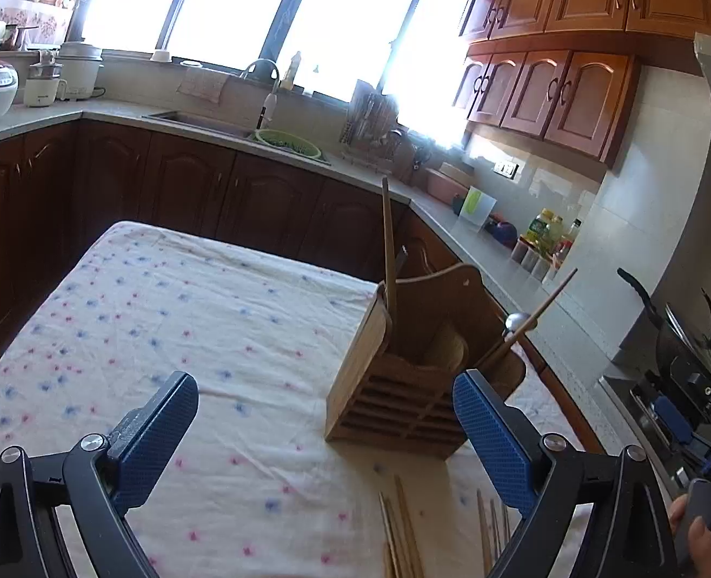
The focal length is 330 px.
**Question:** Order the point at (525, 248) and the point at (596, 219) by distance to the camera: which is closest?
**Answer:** point at (596, 219)

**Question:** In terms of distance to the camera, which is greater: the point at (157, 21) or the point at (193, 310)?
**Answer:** point at (157, 21)

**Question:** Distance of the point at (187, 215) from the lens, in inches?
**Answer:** 47.2

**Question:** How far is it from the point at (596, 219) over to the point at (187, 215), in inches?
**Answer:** 58.2

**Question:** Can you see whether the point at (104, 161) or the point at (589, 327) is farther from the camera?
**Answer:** point at (104, 161)

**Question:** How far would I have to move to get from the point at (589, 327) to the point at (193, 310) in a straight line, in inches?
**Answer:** 38.2

